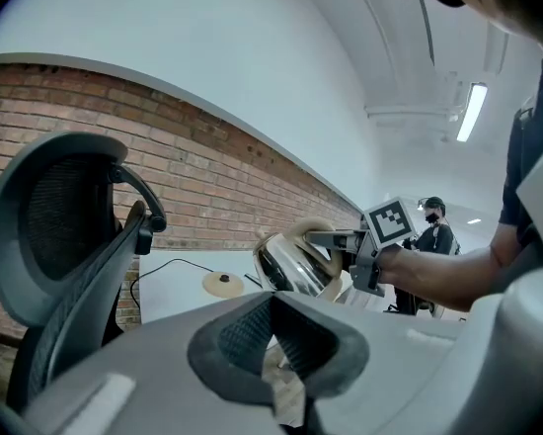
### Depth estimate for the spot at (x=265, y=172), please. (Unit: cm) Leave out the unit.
95.0

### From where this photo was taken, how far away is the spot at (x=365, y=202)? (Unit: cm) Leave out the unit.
236.5

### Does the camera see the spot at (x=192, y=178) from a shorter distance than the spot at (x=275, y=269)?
Nope

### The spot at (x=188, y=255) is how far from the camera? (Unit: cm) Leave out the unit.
66.3

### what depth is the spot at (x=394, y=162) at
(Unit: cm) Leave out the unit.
274.3

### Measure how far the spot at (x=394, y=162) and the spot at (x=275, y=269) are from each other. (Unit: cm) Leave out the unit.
399.1

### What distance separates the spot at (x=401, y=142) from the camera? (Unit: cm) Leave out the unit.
240.1

